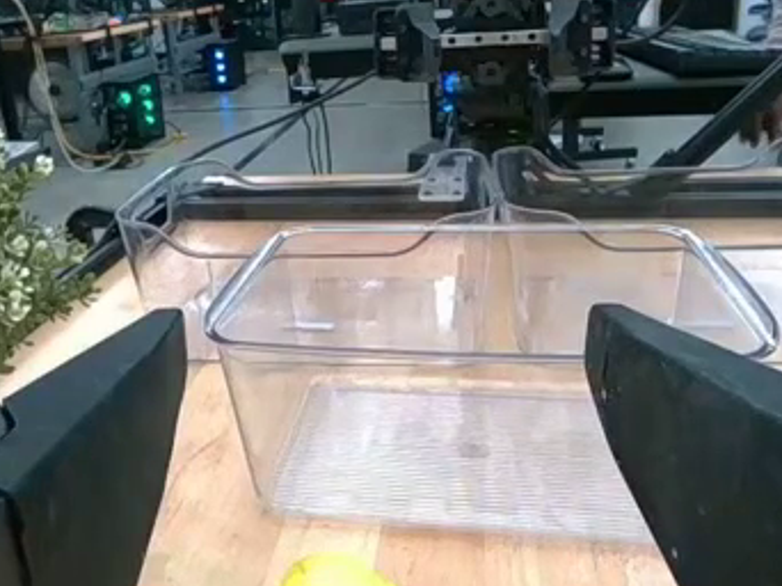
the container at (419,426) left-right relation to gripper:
Right
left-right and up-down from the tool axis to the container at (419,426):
46 millimetres right, 204 millimetres down
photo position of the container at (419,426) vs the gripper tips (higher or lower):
Lower
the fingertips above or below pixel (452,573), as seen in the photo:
Above
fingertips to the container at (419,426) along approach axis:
250 millimetres
